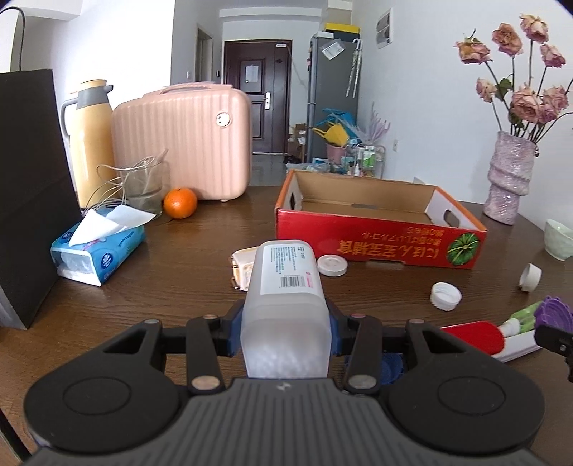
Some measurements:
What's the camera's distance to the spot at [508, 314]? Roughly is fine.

about 10 inches

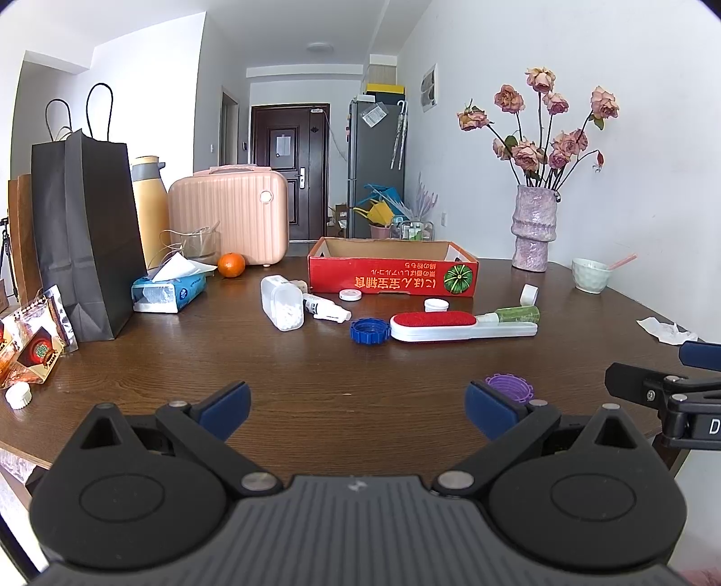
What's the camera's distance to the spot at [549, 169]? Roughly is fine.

about 31 inches

